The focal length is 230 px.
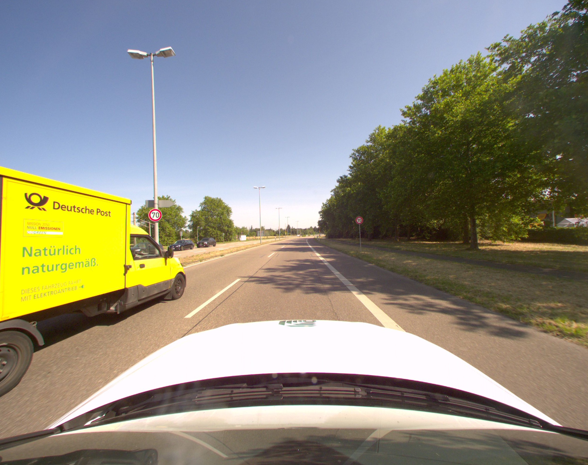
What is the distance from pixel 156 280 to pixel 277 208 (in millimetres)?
68961

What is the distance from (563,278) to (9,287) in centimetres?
1198

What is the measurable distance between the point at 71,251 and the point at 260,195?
39.5 meters

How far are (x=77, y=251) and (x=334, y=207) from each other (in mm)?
50592

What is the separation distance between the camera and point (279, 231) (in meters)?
73.0

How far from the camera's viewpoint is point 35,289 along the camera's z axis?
2.54 metres

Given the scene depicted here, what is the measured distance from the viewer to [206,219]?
79335 millimetres

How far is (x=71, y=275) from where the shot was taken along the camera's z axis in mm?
2928

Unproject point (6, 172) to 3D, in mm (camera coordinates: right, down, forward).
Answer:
(-2830, -578, 2262)

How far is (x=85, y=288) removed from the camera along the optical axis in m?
3.12

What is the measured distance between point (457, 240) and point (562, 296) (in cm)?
3506

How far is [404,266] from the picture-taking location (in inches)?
399

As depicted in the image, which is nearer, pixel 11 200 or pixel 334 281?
pixel 11 200

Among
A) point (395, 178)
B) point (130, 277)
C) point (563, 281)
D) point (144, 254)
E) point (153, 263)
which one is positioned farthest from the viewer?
point (395, 178)

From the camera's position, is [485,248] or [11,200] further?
[485,248]

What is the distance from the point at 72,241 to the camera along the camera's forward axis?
2.97 m

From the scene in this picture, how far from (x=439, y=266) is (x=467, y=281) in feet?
10.8

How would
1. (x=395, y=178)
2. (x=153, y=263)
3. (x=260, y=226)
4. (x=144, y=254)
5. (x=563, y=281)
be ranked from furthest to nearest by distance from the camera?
(x=260, y=226) → (x=395, y=178) → (x=563, y=281) → (x=153, y=263) → (x=144, y=254)

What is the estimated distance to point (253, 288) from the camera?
274 inches

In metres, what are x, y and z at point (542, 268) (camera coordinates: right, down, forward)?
(10.22, 1.48, 9.42)

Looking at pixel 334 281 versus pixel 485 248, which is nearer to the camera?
pixel 334 281

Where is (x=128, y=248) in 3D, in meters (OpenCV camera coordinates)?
(-3.16, 0.30, 4.38)

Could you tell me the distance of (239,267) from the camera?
36.7 ft
